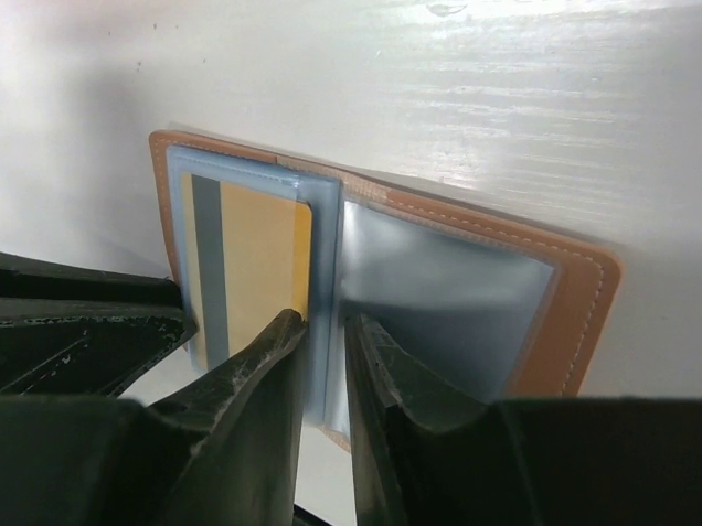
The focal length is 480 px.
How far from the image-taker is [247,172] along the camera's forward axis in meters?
0.150

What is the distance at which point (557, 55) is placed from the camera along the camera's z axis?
10.3 cm

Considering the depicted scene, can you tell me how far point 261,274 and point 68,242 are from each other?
0.162 meters

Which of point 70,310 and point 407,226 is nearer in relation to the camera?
point 407,226

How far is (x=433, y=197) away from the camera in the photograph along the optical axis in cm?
13.1

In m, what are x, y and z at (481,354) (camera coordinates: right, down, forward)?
(0.036, 0.025, 0.132)

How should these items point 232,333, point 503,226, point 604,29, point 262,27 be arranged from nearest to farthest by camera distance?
point 604,29
point 503,226
point 262,27
point 232,333

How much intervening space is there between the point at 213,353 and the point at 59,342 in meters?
0.057

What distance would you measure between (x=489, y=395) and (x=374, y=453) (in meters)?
0.062

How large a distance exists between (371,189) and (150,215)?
0.119 meters

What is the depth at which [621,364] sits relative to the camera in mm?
119

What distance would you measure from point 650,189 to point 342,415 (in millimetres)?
121

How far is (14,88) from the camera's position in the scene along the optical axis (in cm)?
23.3

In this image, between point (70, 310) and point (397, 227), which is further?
point (70, 310)

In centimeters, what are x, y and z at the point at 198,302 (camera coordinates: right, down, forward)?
(-6.1, 1.6, 18.6)

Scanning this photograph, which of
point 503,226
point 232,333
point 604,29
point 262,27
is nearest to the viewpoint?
point 604,29

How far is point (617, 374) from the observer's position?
121 millimetres

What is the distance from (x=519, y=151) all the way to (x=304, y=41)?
0.068 metres

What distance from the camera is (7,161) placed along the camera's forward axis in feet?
0.880

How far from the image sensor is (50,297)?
0.543 feet

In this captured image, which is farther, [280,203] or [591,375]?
[280,203]

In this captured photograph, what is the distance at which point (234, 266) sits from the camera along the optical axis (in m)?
0.168

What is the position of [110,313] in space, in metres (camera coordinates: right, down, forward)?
(-0.087, 0.018, 0.169)
